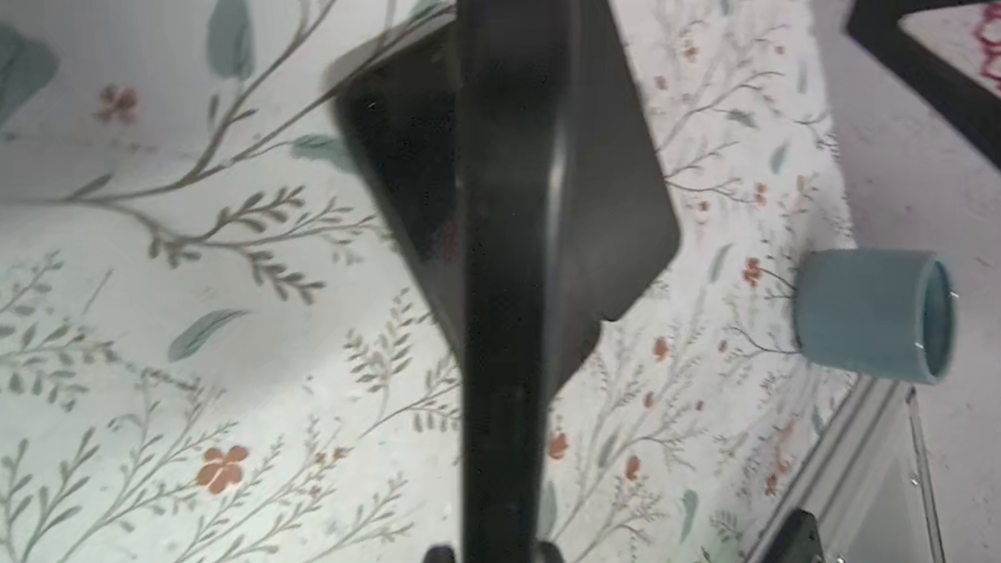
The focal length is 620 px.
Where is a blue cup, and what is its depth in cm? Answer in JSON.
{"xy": [873, 300], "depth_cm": 37.6}
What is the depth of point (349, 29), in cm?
21.4
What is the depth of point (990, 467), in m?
0.540
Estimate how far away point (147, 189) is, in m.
0.175
